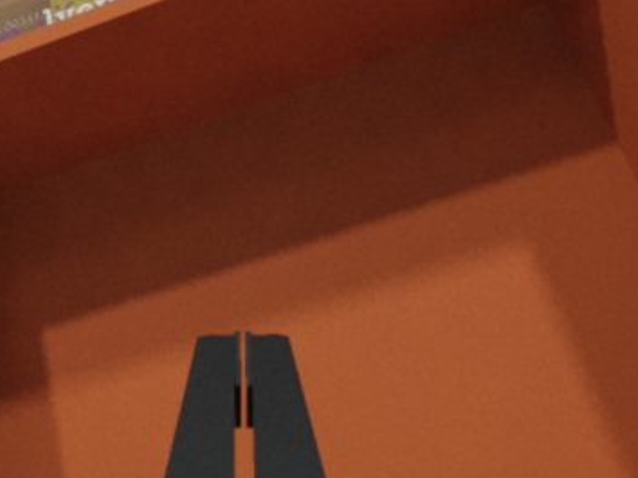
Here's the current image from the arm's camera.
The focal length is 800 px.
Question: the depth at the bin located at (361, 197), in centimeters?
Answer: 30cm.

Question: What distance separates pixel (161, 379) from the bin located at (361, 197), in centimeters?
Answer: 10cm.

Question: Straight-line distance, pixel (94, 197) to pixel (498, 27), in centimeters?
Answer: 17cm.

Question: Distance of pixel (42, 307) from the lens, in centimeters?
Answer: 30cm.

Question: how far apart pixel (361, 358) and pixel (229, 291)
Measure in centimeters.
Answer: 5cm.

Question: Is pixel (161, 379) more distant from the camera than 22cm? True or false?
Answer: True.

